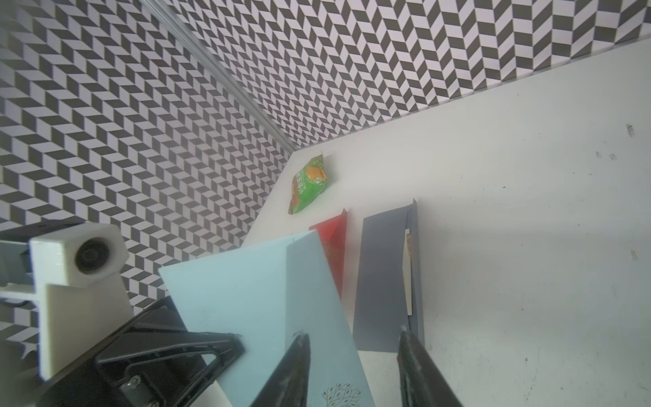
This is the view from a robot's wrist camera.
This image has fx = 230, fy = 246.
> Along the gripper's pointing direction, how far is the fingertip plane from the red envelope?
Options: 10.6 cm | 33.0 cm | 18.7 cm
33.0 cm
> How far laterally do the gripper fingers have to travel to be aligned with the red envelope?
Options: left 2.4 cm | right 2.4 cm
left 2.4 cm
